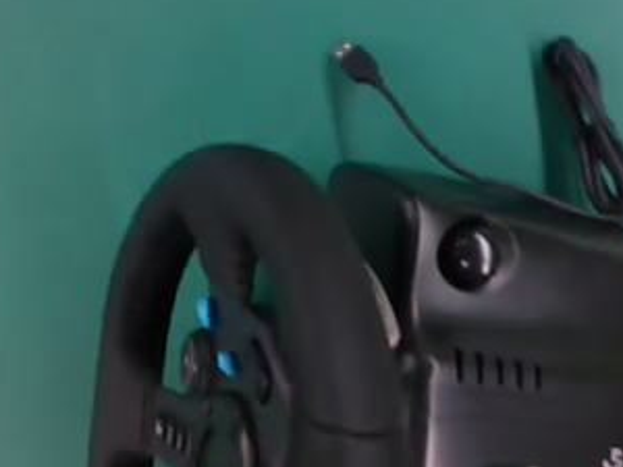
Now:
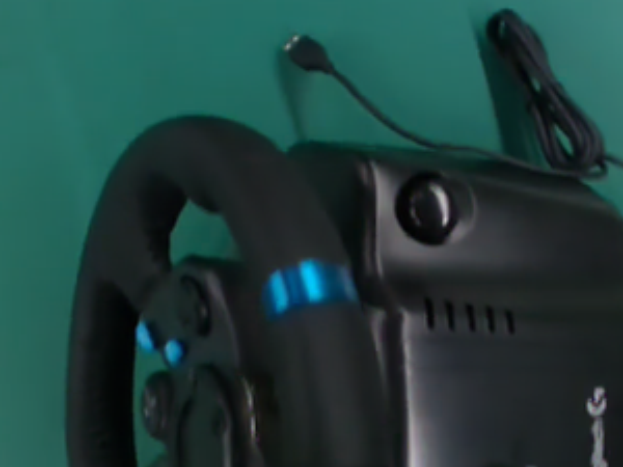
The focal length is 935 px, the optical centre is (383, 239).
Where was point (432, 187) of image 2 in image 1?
[477, 234]
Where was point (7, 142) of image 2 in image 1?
[46, 122]
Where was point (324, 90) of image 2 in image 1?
[370, 104]
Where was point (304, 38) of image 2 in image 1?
[356, 48]
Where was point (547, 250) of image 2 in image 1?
[582, 302]
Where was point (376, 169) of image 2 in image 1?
[422, 208]
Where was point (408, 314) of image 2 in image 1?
[437, 365]
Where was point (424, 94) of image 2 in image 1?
[471, 114]
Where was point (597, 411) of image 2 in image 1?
out of view
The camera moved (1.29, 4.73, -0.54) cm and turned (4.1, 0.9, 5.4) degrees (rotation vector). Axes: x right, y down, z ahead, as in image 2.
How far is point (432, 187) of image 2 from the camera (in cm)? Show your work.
Same point in image 1: (477, 234)
Lens distortion: small
Without the rotation = (477, 234) rotated by (-4.1, -0.9, -5.4) degrees = (465, 293)
Disparity in y = 293 − 187 = 106 px
Pixels from centre = 293 − 239 = 54 px
Depth = (focal length × move down − pixels from centre × move ahead) / disparity = (935 × 4.73 − 54 × (-0.54)) / 106 = (4422.55 − (-29.16)) / 106 = 4451.71 / 106 = 42.0 cm
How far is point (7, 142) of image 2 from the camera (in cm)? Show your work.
Same point in image 1: (46, 122)
Lens distortion: small
Without the rotation = (46, 122) rotated by (-4.1, -0.9, -5.4) degrees = (25, 222)
Disparity in y = 222 − 142 = 80 px
Pixels from centre = 222 − 239 = -17 px
Depth = (focal length × move down − pixels from centre × move ahead) / disparity = (935 × 4.73 − (-17) × (-0.54)) / 80 = (4422.55 − 9.18) / 80 = 4413.37 / 80 = 55.2 cm
